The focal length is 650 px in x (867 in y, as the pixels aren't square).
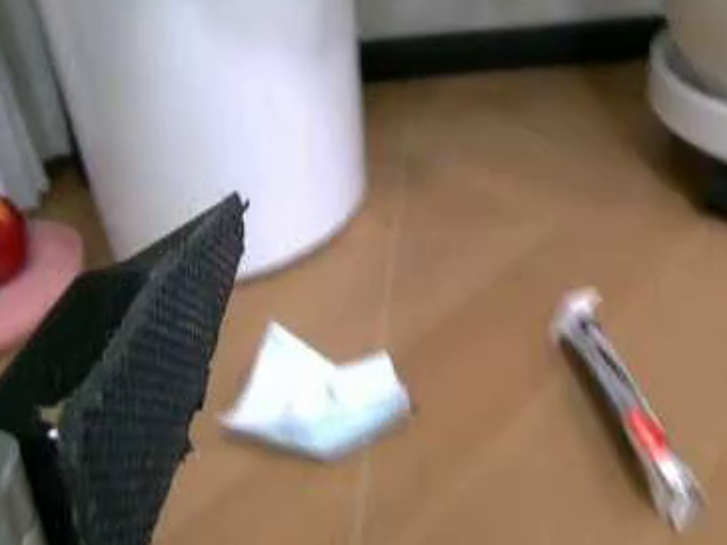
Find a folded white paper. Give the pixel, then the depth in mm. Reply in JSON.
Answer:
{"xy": [320, 396], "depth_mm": 612}

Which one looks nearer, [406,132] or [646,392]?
[646,392]

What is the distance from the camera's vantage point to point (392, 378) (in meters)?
0.610

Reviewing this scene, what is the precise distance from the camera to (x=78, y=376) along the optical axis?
3.36 inches

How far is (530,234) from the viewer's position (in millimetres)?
776

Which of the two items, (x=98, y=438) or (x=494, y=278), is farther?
(x=494, y=278)

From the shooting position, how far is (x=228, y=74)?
0.697 m

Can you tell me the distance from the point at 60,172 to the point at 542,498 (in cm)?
86.5

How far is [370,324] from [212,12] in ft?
0.949

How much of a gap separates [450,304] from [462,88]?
50.0 cm

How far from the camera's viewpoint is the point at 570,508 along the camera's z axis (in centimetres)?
50.7

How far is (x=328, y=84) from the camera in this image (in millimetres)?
773

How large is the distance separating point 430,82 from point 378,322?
21.77 inches

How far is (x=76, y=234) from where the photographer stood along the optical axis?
868 millimetres

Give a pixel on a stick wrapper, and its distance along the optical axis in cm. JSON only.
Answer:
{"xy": [628, 404], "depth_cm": 51.4}

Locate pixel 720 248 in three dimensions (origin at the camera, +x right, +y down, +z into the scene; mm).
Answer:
(411, -19, 700)

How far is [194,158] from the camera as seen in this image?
0.726m

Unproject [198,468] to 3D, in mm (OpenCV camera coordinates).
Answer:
(-140, 126, 598)

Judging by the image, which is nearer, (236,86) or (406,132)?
(236,86)
